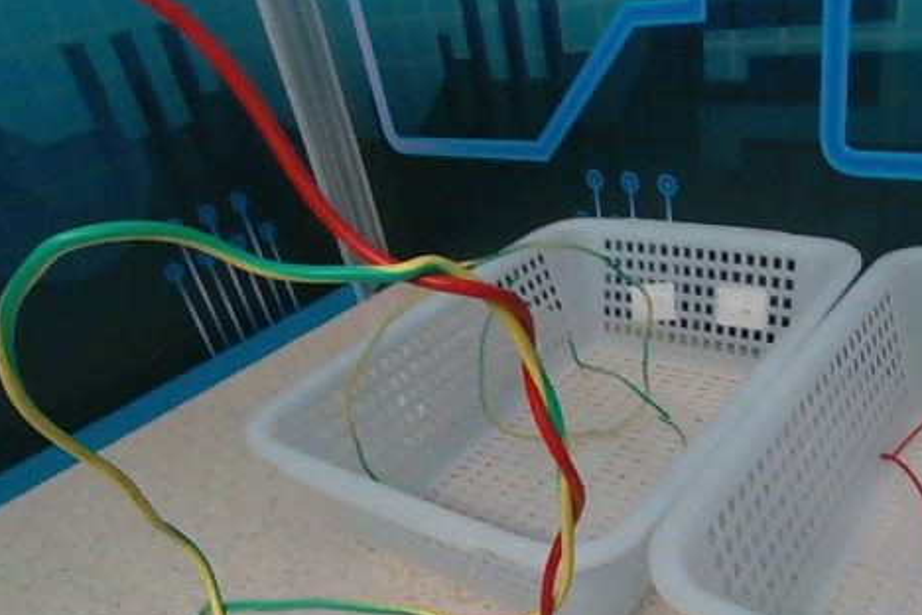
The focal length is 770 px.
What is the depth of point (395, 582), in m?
0.471
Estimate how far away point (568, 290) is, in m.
0.648
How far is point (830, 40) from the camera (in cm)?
49.9
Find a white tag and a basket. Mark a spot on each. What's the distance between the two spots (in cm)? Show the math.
White tag: pixel (739, 302), depth: about 58.0 cm
Basket: pixel (463, 495), depth: about 52.4 cm
Difference across the image: about 24.4 cm
Depth difference = 58.0 - 52.4 = 5.6 cm
Total distance = sqrt(difference across the image^2 + depth difference^2) = sqrt(24.4^2 + 5.6^2) = 25.0 cm
